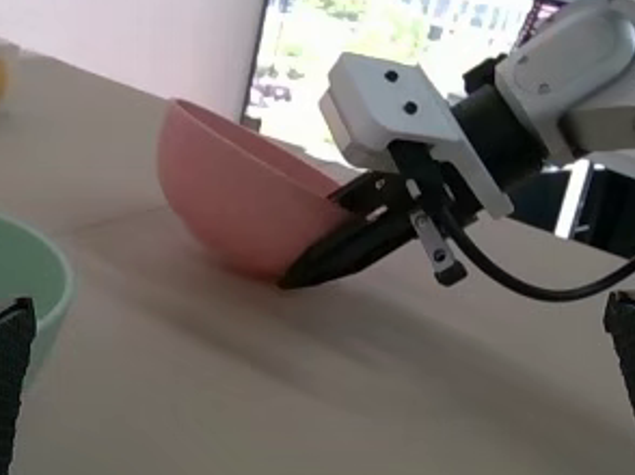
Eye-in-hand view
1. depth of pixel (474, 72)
43.4 centimeters
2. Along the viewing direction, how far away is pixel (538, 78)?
40.2 centimeters
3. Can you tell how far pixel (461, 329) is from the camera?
45.8 centimeters
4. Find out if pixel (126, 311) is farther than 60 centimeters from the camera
no
